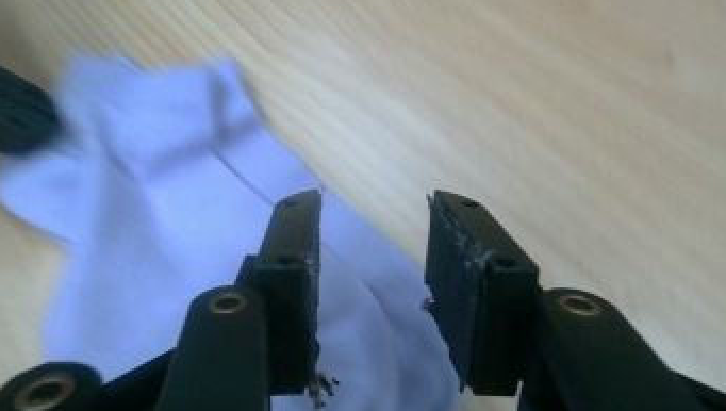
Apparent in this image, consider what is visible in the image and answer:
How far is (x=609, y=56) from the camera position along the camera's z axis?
0.636 feet

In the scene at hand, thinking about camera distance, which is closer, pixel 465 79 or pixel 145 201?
pixel 145 201

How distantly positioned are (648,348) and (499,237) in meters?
0.03

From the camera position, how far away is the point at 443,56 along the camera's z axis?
0.630ft

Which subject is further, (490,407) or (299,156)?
(299,156)

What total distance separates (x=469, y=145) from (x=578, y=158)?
0.04 m

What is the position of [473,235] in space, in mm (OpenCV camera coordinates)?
(19, 5, 83)

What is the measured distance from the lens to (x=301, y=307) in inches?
2.91

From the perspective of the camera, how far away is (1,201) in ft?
0.52

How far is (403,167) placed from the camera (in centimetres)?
17.1

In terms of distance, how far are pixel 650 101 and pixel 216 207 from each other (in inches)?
6.64

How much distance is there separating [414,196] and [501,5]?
0.326ft

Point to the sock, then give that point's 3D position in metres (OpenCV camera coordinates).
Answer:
(199,243), at (-0.057, 0.013, 0.155)

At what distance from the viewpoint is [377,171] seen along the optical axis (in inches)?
6.70

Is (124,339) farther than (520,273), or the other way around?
(124,339)

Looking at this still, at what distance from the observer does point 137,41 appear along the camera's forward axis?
0.19 meters

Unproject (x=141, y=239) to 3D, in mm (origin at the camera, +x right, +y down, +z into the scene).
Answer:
(-77, 12, 155)

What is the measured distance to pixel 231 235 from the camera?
0.514ft
